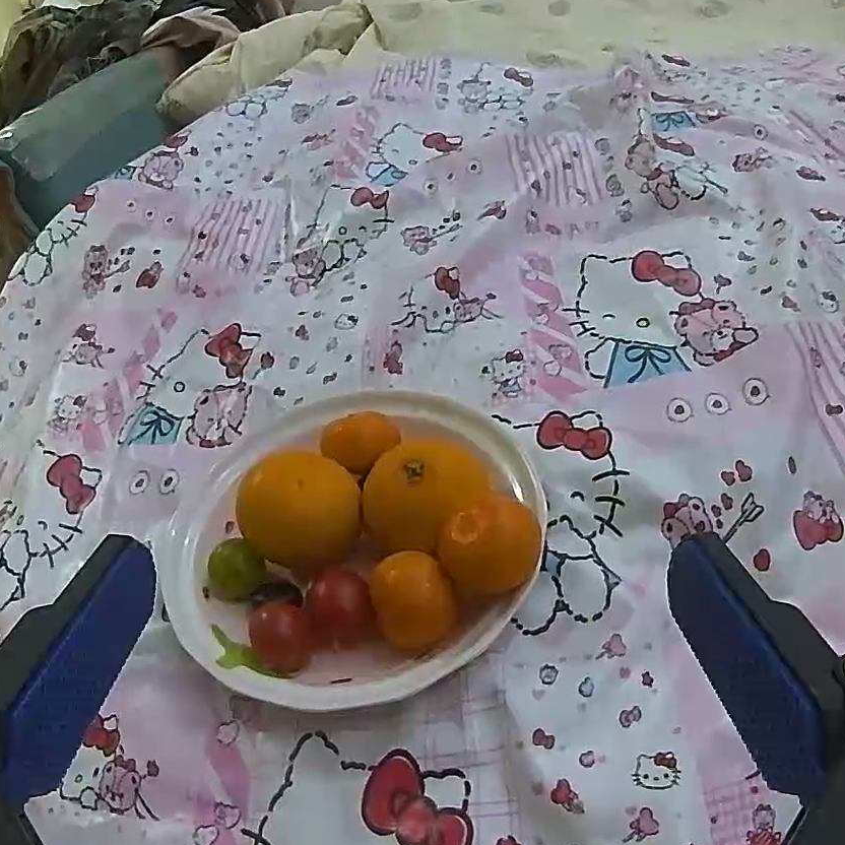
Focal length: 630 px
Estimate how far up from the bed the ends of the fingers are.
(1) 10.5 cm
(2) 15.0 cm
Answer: 2
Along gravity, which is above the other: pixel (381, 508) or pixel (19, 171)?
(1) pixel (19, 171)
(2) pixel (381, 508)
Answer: 1
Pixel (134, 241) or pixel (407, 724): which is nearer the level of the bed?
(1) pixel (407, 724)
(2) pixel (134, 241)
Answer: 1
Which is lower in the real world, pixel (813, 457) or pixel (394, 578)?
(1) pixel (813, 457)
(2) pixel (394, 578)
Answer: 1
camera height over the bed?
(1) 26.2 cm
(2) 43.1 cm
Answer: 1
